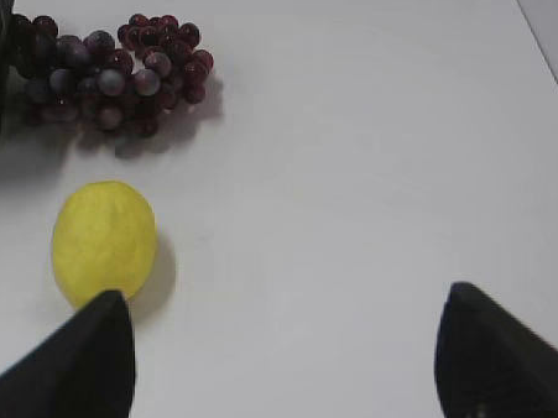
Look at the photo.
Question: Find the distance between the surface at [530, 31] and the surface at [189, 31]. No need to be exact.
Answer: 33 centimetres

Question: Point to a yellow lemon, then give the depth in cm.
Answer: [104, 244], 35 centimetres

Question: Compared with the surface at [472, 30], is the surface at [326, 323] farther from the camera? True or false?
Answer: False

